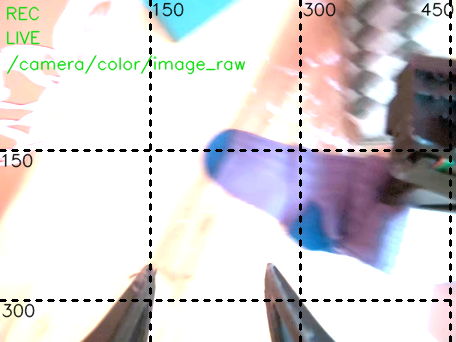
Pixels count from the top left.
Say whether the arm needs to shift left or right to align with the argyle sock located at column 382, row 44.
right
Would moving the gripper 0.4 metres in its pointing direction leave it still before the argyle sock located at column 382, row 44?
No.
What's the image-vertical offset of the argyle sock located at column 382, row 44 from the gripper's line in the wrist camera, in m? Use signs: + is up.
0.105
